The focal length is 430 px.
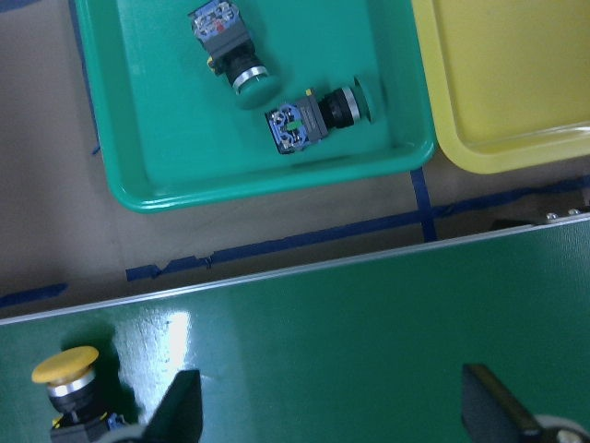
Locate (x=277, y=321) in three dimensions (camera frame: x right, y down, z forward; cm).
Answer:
(-1.3, 6.6, 28.2)

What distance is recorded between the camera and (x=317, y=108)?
1.018 ft

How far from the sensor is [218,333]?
0.284 m

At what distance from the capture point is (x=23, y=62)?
343mm

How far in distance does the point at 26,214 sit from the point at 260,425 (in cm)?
25.2

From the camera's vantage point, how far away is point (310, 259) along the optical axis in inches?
13.71

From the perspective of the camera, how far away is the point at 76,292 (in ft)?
1.162

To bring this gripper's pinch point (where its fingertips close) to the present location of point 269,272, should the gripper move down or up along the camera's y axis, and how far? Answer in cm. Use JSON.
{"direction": "up", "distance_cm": 2.4}

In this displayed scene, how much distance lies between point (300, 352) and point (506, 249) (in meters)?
0.148

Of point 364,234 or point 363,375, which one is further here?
point 364,234

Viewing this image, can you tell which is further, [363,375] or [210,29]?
[210,29]

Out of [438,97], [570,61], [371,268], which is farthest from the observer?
[570,61]

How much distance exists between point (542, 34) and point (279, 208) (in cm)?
24.5

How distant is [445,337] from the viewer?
0.918 ft

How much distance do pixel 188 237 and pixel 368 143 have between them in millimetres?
163

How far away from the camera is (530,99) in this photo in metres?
0.335

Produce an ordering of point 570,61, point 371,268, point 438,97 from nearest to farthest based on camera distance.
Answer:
point 371,268 → point 438,97 → point 570,61

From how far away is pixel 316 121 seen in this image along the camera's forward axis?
1.022 feet

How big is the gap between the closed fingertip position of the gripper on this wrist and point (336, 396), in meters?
0.138

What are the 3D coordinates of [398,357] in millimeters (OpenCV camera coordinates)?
(67, 89, 282)

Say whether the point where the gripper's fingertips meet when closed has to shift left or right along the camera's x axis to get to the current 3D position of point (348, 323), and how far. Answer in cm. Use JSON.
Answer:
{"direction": "right", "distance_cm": 2.2}

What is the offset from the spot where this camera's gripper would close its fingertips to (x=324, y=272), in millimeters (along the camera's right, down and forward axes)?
(6, -24, 119)

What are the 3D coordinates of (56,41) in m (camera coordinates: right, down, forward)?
(-0.192, -0.144, 0.341)

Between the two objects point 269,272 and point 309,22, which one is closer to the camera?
point 269,272

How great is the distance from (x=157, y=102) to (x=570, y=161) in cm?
33.1

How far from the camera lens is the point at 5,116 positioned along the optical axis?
34.6 cm

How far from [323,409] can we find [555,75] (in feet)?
1.002
